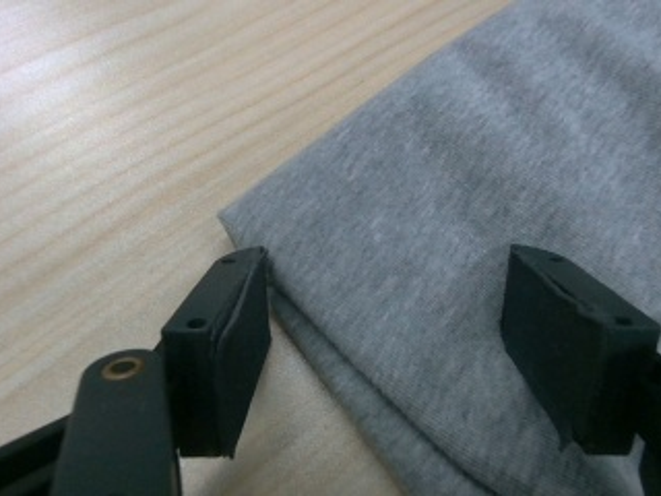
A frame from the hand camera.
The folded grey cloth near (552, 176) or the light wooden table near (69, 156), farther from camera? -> light wooden table
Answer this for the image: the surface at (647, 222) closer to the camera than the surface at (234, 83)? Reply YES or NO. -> YES
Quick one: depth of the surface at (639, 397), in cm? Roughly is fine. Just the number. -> 6
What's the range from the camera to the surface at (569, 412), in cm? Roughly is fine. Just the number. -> 7
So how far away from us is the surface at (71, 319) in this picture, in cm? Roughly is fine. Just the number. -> 11
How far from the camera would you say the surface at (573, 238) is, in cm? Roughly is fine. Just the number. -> 10
